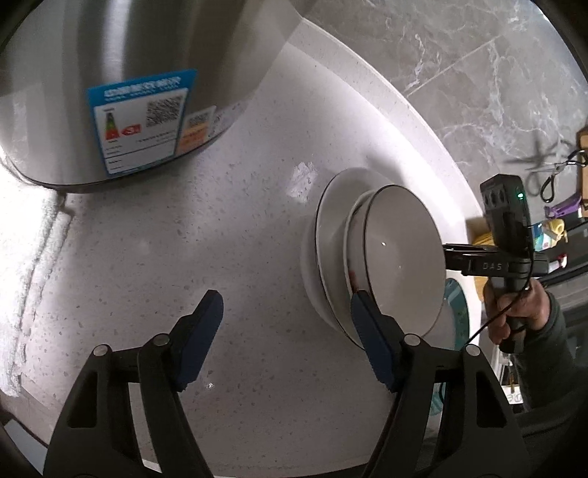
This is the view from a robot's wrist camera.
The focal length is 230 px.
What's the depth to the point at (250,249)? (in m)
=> 0.218 m
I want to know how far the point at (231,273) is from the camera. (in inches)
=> 8.0 in
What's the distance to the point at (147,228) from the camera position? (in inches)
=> 6.8 in
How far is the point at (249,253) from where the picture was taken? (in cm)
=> 21.7 cm
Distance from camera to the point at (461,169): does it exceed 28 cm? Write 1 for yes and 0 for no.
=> 1
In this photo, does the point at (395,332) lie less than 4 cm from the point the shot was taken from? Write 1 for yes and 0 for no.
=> 0
